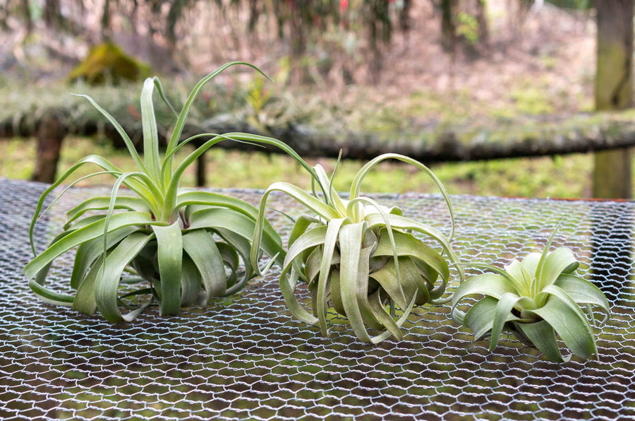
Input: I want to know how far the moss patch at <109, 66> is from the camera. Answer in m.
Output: 3.37 m
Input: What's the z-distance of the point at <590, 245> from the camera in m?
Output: 1.69 m
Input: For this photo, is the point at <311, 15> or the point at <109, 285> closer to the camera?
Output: The point at <109, 285>
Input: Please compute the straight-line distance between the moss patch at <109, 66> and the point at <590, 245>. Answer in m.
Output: 2.28 m
